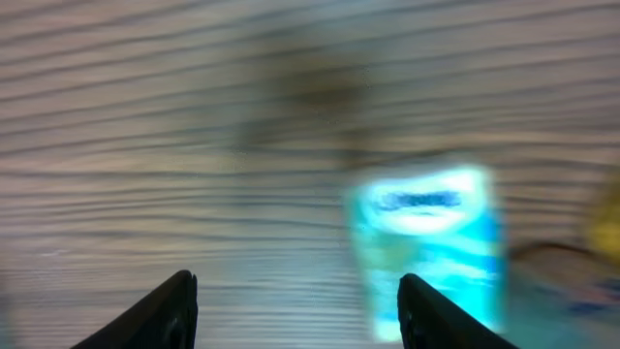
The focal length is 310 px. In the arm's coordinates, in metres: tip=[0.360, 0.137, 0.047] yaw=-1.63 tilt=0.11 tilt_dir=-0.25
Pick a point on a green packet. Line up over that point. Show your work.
Green packet: pixel (420, 206)
Going straight down, the gripper lands at: (305, 210)
Offset right in the picture ≈ 0.054 m
Offset up in the picture ≈ 0.002 m
Picture right, in the arm's axes = (cos(yaw), sin(yaw)) = (cos(-1.63), sin(-1.63)) = (-0.059, -0.998)
Picture up, in the arm's axes = (-sin(yaw), cos(yaw)) = (0.998, -0.059)
Move = offset right × picture right + offset up × picture up = 0.054 × (-0.059, -0.998) + 0.002 × (0.998, -0.059) = (-0.001, -0.054) m
Goal = tip + move = (0.360, 0.137) + (-0.001, -0.054) = (0.359, 0.083) m
Length of the move = √((-0.001)² + (-0.054)²) = 0.054 m
Lined up before moving (within 0.02 m)? 0.054 ≥ 0.02, so no
